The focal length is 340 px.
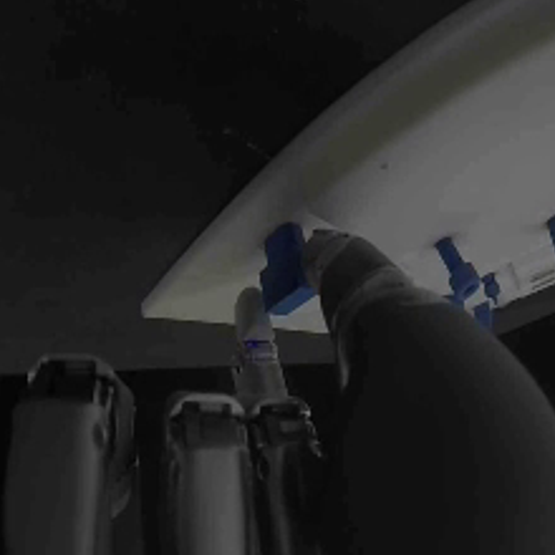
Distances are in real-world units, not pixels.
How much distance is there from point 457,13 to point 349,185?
2.03 inches

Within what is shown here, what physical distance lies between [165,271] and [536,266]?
277 mm

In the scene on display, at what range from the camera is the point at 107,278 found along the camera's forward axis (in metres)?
0.154

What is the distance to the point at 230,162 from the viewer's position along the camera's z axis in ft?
0.383

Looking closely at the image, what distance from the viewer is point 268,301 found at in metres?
0.140

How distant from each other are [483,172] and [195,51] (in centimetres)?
9.7

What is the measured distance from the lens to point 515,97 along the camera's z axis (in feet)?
0.248

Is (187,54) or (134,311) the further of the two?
(134,311)

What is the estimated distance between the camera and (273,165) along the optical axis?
118mm

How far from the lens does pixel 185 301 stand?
180mm

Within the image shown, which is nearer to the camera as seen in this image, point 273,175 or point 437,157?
point 437,157

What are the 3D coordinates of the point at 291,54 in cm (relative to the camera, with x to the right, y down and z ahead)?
(0.2, -4.9, 8.7)

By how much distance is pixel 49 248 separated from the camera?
4.88 inches

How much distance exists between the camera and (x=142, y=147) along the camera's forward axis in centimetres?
10.1

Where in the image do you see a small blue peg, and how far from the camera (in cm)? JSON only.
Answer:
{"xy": [288, 263], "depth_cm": 13.3}

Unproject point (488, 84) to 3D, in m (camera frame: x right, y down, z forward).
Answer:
(0.051, -0.042, 0.072)

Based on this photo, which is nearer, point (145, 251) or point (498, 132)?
point (498, 132)
